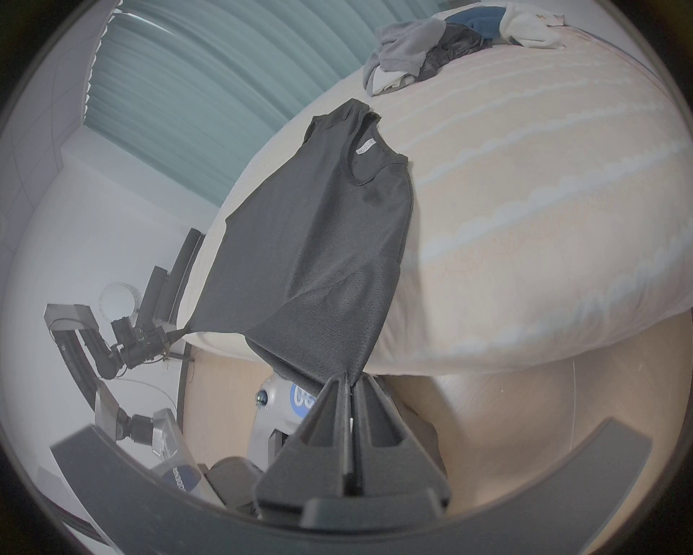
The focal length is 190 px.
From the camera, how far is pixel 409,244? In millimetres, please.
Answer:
141
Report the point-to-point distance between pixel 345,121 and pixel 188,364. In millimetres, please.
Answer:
2928
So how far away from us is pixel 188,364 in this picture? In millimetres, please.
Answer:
1838
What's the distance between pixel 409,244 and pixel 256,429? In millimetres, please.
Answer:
612
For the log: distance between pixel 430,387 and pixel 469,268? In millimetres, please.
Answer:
460
